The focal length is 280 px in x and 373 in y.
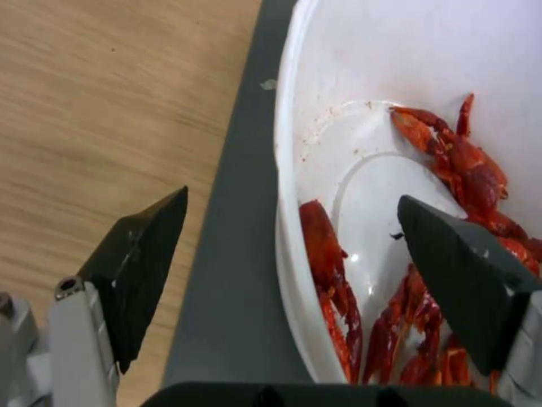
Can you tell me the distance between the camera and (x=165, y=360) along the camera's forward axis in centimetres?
16.3

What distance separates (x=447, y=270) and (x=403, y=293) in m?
0.085

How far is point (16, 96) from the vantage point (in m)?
0.188

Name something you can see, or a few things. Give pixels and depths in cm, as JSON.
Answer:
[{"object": "shells", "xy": [451, 163], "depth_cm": 21.1}]

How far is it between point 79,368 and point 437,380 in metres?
0.174

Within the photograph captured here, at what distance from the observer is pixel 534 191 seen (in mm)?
197

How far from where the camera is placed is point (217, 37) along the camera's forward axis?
23.7cm

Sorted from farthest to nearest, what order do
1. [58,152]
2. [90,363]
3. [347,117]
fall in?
[347,117] > [58,152] > [90,363]

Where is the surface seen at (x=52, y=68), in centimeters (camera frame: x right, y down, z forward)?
(-15.9, -7.5, 19.9)

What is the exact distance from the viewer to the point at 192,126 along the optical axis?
0.685ft

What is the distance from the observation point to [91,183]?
7.15 inches

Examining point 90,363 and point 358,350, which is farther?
point 358,350

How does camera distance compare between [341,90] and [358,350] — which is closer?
[358,350]

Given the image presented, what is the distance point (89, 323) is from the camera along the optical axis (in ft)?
0.220

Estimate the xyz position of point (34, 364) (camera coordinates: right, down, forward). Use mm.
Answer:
(-62, 32, 72)

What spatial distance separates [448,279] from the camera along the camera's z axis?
0.095 meters

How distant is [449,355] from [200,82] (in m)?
0.224
